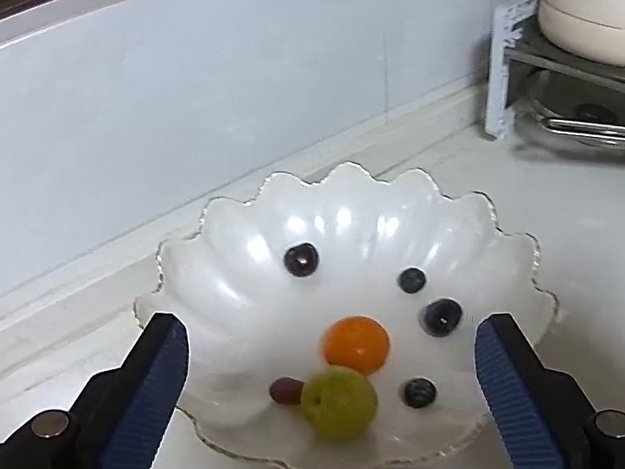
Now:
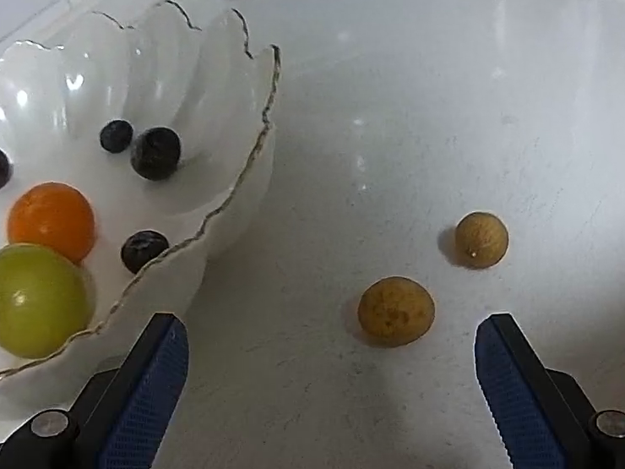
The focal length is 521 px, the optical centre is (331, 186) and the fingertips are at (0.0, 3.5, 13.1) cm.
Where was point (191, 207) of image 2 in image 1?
[459, 369]
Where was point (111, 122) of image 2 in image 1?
[409, 269]
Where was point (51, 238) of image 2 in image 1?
[361, 362]
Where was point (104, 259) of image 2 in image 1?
[385, 381]
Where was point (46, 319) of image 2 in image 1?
[352, 424]
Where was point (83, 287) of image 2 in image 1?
[370, 400]
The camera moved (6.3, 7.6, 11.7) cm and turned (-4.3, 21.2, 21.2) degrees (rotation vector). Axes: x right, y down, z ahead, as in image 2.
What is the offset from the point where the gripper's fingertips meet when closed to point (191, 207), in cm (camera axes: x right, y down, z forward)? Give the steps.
Same point in image 1: (459, 369)
Lens distortion: too large to triangulate
Estimated depth ~ 24.8 cm
Right of the camera ~ -6.9 cm
Down from the camera ~ 1.0 cm
Offset = (right, down, depth) - fingertips = (-6.9, 1.0, 24.8) - (0.0, 3.5, 13.1) = (-6.9, -2.5, 11.7) cm
Between the fingers? no
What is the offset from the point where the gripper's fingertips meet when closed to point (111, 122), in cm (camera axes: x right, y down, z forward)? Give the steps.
Same point in image 1: (409, 269)
Lens distortion: too large to triangulate
Estimated depth ~ 29.7 cm
Right of the camera ~ -13.5 cm
Down from the camera ~ -3.9 cm
Offset = (right, down, depth) - fingertips = (-13.5, -3.9, 29.7) - (0.0, 3.5, 13.1) = (-13.5, -7.4, 16.6) cm
Between the fingers? no
